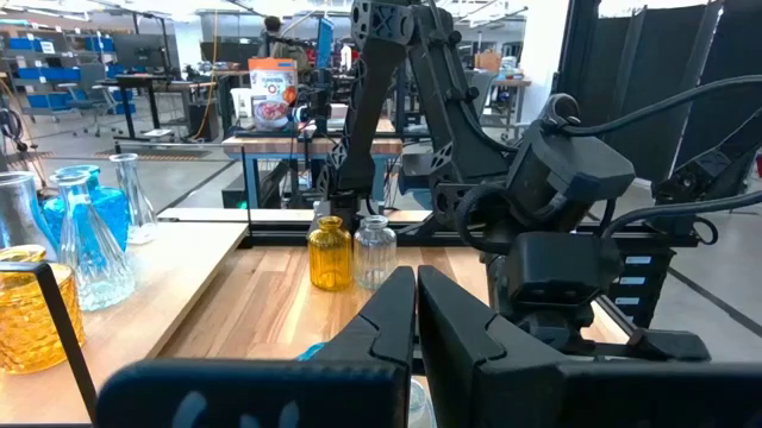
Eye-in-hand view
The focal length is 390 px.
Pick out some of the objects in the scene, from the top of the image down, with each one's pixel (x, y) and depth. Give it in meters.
blue storage bin: [91, 43], 4.585 m
blue storage bin: [20, 44], 4.353 m
blue storage bin: [64, 73], 4.556 m
blue storage bin: [24, 73], 4.418 m
office chair: [88, 95], 4.669 m
blue storage bin: [56, 101], 4.599 m
blue glass vase: [111, 203], 0.497 m
clear glass bottle: [143, 219], 0.582 m
clear glass bottle: [105, 278], 0.429 m
black plastic crate: [636, 293], 0.708 m
clear glass bottle: [30, 342], 0.333 m

